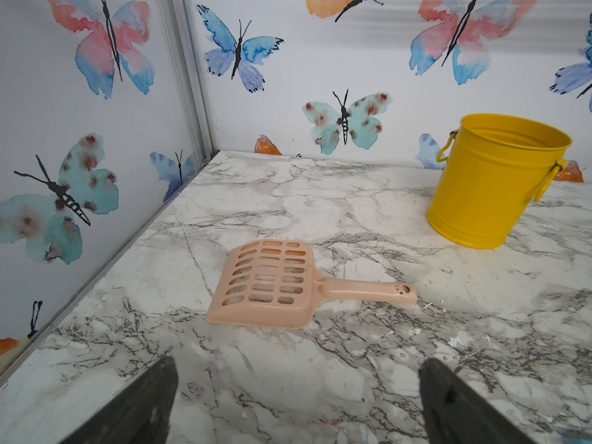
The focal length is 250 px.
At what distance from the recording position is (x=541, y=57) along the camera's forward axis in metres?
0.350

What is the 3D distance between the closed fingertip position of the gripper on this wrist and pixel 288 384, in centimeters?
10.9

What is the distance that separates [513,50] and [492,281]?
314 millimetres

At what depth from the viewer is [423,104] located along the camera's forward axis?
15.94 inches

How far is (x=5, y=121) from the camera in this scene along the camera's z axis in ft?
0.713

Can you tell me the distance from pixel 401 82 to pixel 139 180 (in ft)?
1.387

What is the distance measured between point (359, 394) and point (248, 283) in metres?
0.119

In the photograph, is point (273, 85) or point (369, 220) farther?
point (273, 85)

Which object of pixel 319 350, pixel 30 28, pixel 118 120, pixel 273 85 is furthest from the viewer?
pixel 273 85

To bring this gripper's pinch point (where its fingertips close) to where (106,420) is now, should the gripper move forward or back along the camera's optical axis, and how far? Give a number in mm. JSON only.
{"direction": "back", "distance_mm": 30}

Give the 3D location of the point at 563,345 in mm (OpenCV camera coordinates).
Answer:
(225, 97, 206)

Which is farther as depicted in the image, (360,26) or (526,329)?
(360,26)

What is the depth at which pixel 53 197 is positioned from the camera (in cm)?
25.9

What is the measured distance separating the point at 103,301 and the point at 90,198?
0.433ft

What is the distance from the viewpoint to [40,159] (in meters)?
0.244

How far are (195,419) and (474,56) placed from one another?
1.691ft

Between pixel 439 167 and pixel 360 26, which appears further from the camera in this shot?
pixel 439 167

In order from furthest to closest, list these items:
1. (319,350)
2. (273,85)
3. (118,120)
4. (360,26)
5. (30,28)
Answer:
(273,85)
(360,26)
(118,120)
(30,28)
(319,350)

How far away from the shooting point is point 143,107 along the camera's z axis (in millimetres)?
355

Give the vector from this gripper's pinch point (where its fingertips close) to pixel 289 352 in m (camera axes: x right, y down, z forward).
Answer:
(-0.005, 0.048, 0.106)

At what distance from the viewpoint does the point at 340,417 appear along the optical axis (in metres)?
0.169

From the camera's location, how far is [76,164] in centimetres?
27.8

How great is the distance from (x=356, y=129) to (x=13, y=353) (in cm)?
50.9

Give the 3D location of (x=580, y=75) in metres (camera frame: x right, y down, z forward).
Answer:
(0.403, -0.195, 0.355)

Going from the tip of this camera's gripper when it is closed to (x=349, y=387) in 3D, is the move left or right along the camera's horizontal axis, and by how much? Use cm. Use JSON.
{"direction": "right", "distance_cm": 4.0}

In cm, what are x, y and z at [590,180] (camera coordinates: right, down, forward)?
(51.0, -6.7, 43.1)

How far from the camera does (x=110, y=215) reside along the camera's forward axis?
0.326 meters
